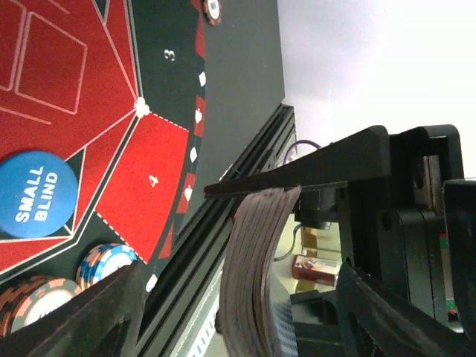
The axial distance from the jaws to the blue SMALL BLIND disc located at column 36, row 195 is 6.7 centimeters.
The lateral offset of the blue SMALL BLIND disc located at column 36, row 195 from the gripper fingertips is 11.3 centimeters to the left.
